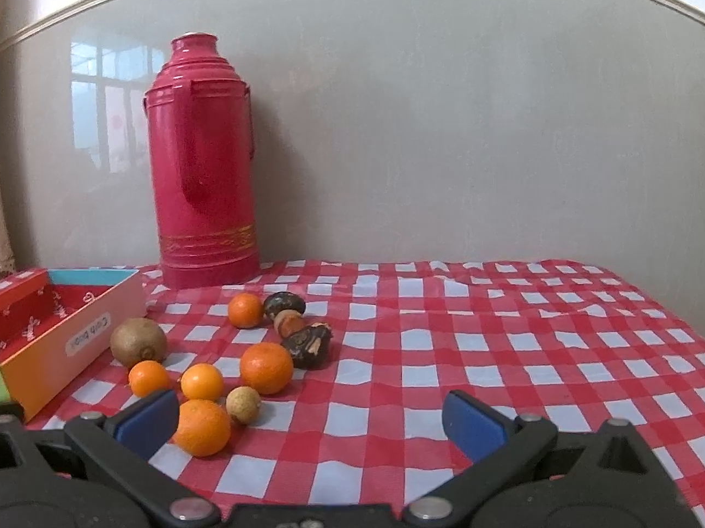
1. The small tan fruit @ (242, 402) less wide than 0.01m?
No.
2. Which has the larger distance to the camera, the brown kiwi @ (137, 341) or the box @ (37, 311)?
The box.
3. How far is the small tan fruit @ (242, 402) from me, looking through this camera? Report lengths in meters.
0.278m.
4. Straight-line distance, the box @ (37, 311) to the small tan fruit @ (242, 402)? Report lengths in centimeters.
38.2cm.
